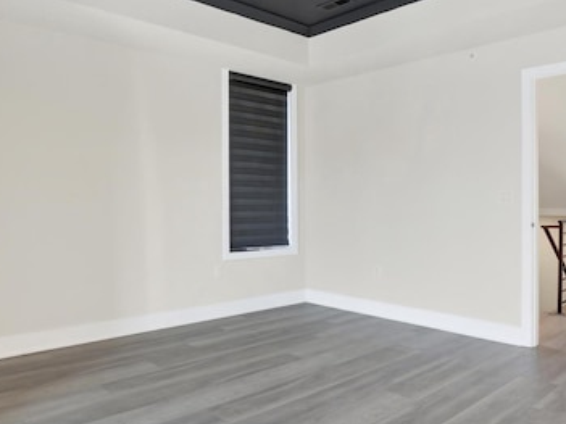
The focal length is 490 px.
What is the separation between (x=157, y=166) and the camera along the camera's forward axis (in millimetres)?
4455

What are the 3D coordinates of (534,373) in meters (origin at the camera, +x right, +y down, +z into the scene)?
(1.69, 1.09, 3.46)

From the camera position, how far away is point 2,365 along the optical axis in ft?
11.0

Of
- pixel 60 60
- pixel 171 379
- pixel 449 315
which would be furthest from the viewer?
pixel 449 315

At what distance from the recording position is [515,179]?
13.6ft

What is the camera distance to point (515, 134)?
4.13 meters

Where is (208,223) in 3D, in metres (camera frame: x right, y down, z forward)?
(-0.75, 0.11, 4.86)

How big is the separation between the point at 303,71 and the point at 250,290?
237cm

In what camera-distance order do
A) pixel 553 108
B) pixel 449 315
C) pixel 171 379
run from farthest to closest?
pixel 553 108 → pixel 449 315 → pixel 171 379

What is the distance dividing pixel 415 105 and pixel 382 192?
0.90 metres

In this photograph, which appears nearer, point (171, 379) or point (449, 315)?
point (171, 379)

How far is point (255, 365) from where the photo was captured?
3497 millimetres

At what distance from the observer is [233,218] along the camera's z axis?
5.18 m

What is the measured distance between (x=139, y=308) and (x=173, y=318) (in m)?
0.37

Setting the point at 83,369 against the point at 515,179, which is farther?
the point at 515,179

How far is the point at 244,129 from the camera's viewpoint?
5.29 meters

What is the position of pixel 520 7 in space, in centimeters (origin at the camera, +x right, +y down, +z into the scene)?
(162, -141, 352)

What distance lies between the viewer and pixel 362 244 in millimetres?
5274

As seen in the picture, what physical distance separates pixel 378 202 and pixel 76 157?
2944 mm

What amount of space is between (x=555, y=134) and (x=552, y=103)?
0.52m

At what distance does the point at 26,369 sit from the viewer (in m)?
3.27

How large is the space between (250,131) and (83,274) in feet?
7.78

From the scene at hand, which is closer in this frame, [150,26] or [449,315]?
[150,26]
